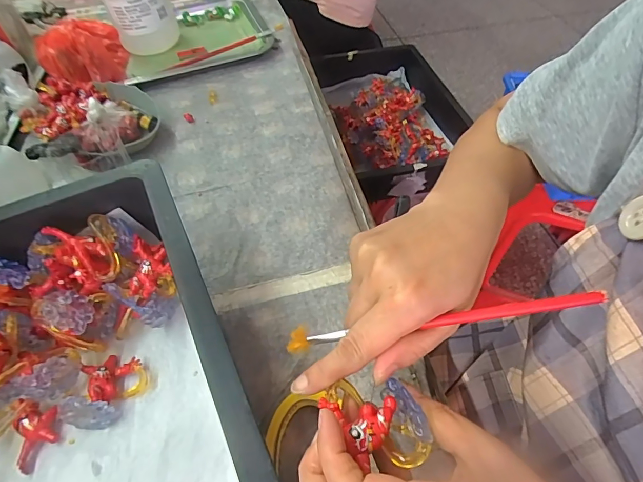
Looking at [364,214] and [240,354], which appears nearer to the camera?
[240,354]

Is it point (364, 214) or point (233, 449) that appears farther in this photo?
point (364, 214)

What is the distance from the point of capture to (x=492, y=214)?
252 mm

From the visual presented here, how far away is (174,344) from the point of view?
12.73 inches

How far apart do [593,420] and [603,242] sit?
0.11m

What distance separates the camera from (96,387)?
290mm

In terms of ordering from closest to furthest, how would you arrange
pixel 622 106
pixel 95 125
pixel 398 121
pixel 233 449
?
pixel 233 449 → pixel 622 106 → pixel 95 125 → pixel 398 121

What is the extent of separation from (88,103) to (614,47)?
49.3cm

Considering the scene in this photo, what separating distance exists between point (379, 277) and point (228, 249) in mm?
213

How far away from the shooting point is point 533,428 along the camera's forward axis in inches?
10.58

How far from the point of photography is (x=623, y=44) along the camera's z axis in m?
0.23

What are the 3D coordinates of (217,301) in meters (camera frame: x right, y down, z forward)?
(-0.091, 0.053, 0.354)

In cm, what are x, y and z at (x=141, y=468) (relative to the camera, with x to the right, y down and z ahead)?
(-12.0, 15.2, 27.0)

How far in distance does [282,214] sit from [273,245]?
0.04 metres

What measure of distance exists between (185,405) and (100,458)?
0.203 ft

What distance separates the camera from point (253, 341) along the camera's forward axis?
329 mm

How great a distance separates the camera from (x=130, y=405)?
0.30m

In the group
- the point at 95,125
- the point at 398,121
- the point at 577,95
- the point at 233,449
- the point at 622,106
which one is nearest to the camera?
the point at 233,449

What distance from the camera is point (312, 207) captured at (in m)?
0.41

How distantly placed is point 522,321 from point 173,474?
314 millimetres

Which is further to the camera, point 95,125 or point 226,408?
point 95,125

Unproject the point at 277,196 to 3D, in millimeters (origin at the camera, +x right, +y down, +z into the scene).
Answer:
(-47, -47, 427)

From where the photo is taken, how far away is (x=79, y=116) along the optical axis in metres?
0.46
